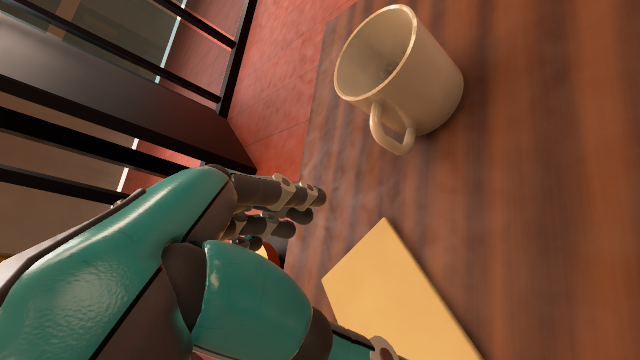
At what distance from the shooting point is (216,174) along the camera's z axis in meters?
0.082

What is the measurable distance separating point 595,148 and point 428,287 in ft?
0.556

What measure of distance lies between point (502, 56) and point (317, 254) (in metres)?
0.310

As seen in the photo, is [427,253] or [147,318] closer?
[147,318]

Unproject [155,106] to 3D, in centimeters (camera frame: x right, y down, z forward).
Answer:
(-86.2, -38.5, 159.0)

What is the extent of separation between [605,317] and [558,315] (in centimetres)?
2.5

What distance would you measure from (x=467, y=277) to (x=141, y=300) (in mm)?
276

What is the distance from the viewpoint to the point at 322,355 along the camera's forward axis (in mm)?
64

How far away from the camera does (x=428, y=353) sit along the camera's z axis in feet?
0.856

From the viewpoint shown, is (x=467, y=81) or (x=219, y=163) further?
(x=219, y=163)

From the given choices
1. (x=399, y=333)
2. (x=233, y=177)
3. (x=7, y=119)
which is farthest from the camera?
(x=7, y=119)

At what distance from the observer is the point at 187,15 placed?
215.0cm

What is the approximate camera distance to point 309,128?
1.707 ft

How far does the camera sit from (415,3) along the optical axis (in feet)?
1.370

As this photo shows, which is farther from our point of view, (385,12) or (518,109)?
(385,12)

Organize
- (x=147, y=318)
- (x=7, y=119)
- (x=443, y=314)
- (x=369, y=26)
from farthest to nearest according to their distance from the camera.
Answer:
(x=7, y=119) > (x=369, y=26) > (x=443, y=314) > (x=147, y=318)

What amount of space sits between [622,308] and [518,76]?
0.656 feet

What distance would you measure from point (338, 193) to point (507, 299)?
230 millimetres

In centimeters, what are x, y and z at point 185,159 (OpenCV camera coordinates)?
(-121.1, -18.5, 273.0)

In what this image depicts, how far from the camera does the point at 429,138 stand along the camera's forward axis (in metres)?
0.335

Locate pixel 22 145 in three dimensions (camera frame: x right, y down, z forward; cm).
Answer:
(-459.4, -53.3, 468.3)

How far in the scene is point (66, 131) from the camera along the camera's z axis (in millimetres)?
1602

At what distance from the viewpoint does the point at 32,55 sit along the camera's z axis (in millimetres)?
1283
